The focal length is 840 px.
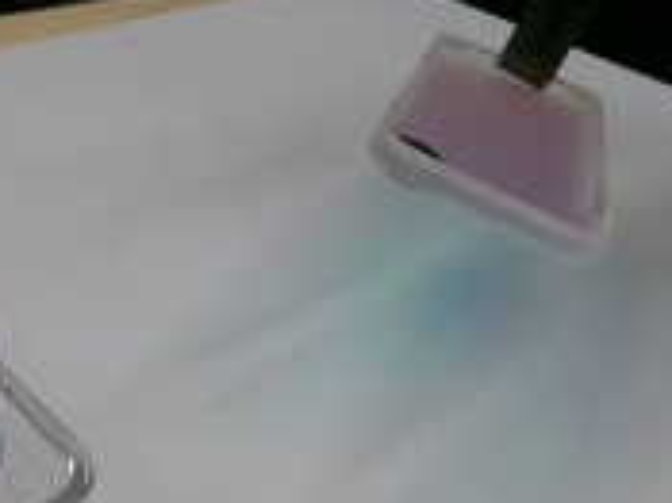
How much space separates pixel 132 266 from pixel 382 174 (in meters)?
0.149

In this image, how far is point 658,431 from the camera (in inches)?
11.69

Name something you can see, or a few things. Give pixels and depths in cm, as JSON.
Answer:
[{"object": "case", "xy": [497, 147], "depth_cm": 28.3}, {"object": "mat", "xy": [351, 474], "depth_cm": 25.9}]

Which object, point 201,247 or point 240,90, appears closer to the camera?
point 201,247

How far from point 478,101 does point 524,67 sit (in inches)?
1.86

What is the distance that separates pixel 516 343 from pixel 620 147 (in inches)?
8.99

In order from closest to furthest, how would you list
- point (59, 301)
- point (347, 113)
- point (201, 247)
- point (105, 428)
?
1. point (105, 428)
2. point (59, 301)
3. point (201, 247)
4. point (347, 113)

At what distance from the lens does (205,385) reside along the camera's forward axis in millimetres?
282

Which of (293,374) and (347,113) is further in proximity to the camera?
(347,113)

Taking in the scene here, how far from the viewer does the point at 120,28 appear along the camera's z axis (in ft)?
1.770

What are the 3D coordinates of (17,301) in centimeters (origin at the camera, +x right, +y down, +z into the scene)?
(-11.7, 1.8, 30.4)

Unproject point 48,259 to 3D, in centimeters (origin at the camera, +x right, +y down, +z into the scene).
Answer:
(-11.3, 0.3, 32.7)

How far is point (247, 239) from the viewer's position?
0.361m

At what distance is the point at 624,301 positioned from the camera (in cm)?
36.6

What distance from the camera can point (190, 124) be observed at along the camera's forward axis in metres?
0.442

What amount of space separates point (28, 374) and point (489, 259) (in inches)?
7.99

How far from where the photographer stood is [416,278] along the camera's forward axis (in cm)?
35.6

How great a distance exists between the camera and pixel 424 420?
0.930 feet
